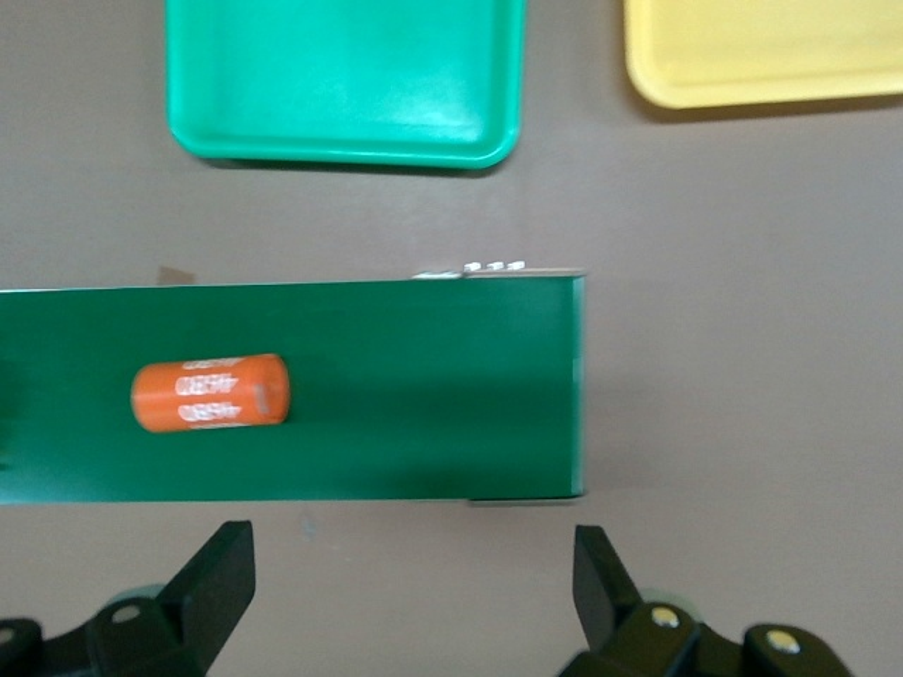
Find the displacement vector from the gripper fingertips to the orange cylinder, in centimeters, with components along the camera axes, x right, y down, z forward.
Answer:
(-12.9, -2.8, 17.6)
